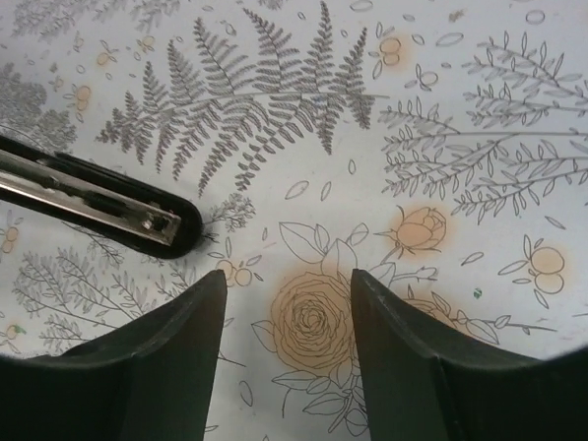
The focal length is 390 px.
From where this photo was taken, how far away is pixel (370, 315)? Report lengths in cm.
11.5 centimeters
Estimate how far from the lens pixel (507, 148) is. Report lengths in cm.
14.8 centimeters
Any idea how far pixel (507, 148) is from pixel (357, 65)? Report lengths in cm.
7.4 centimeters
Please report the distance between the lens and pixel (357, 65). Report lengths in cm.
17.6 centimeters
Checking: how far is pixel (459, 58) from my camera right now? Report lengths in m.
0.161 meters
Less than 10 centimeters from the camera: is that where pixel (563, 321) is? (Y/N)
N
